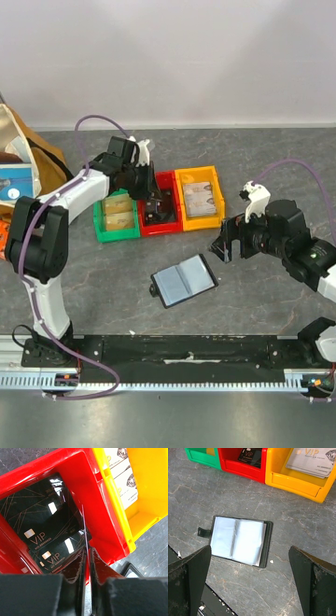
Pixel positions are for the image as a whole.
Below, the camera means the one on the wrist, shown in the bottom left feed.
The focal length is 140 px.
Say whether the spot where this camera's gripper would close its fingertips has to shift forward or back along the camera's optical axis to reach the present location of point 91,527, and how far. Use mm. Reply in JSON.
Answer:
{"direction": "forward", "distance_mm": 59}

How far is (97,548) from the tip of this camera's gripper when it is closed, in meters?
0.084

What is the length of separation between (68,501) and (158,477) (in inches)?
5.59

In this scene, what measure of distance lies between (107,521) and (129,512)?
125mm

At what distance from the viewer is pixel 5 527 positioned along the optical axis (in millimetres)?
166

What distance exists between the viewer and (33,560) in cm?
19.1

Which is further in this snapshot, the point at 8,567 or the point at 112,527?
the point at 112,527

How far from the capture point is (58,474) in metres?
0.177

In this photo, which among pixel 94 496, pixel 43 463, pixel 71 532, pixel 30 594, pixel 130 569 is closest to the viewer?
pixel 30 594

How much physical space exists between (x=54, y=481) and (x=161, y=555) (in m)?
0.345

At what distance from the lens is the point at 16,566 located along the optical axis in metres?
0.117

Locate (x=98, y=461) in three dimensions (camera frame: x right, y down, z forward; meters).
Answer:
(0.013, -0.065, 0.124)

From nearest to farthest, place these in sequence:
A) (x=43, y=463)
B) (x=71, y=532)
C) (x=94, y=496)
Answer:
1. (x=43, y=463)
2. (x=94, y=496)
3. (x=71, y=532)

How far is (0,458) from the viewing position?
0.154 meters

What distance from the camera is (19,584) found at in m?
0.033

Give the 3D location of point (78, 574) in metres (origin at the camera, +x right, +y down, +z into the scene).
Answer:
(-0.003, 0.025, 0.081)

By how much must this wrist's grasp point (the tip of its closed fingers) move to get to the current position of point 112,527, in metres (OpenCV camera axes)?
(0.028, -0.026, 0.007)

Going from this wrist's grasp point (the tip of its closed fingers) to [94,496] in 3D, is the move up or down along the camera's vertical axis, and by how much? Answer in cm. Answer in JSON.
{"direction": "up", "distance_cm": 5.8}

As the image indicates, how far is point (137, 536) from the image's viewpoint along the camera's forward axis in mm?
231

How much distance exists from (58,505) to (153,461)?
15.3 cm

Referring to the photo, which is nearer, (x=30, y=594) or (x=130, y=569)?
(x=30, y=594)

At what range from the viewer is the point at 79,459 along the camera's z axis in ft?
0.419

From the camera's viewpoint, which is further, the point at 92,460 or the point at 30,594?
the point at 92,460

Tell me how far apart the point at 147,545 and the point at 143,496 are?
13.6cm

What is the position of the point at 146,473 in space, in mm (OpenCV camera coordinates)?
(100, -95, 216)

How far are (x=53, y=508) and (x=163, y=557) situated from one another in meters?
0.345

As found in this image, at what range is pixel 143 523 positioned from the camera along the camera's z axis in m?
0.246
